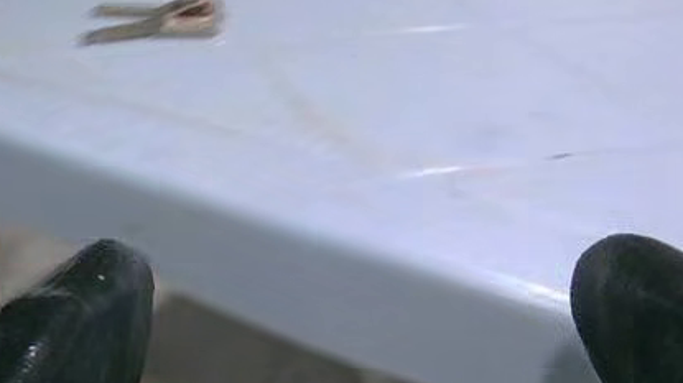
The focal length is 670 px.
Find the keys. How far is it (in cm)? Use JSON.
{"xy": [157, 13], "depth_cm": 27.9}
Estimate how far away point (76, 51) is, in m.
0.249
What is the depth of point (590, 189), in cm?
18.4
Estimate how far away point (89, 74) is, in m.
0.234
